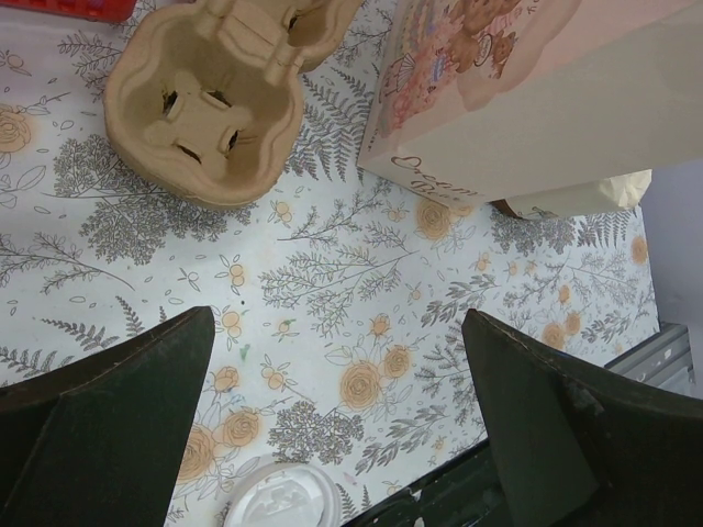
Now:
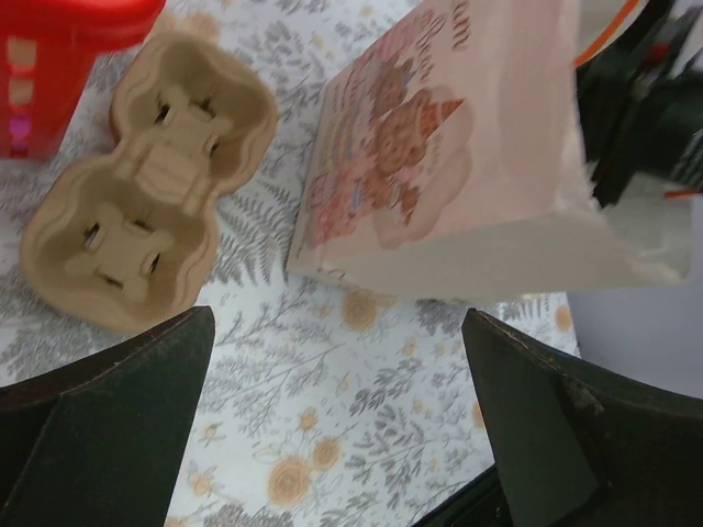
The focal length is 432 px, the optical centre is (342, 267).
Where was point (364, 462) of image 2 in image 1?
[433, 375]
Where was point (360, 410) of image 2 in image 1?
[432, 321]
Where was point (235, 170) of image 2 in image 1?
[320, 38]
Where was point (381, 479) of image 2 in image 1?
[450, 393]
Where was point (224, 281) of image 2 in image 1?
[299, 172]
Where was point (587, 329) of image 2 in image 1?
[662, 265]
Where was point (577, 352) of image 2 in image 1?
[651, 288]
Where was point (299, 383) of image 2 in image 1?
[371, 288]
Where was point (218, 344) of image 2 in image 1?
[291, 238]
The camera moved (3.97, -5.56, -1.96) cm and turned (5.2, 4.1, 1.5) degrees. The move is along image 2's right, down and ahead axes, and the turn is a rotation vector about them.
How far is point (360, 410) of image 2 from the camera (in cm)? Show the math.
In image 1: (432, 321)
Lens distortion: small
Without the rotation = (432, 321) rotated by (-5.2, -4.1, -1.5) degrees = (403, 358)
Shift in y = 358 − 410 = -52 px
Pixels from centre = 358 − 267 = 91 px
Depth = (focal length × move down − pixels from centre × move ahead) ÷ shift = (432 × (-5.56) − 91 × (-1.96)) ÷ (-52) = (-2401.92 − (-178.36)) ÷ (-52) = -2223.56 ÷ (-52) = 42.8 cm
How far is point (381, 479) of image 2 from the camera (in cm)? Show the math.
In image 1: (450, 393)
Lens distortion: small
Without the rotation = (450, 393) rotated by (-5.2, -4.1, -1.5) degrees = (424, 432)
Shift in y = 432 − 479 = -47 px
Pixels from centre = 432 − 267 = 165 px
Depth = (focal length × move down − pixels from centre × move ahead) ÷ shift = (432 × (-5.56) − 165 × (-1.96)) ÷ (-47) = (-2401.92 − (-323.4)) ÷ (-47) = -2078.52 ÷ (-47) = 44.2 cm
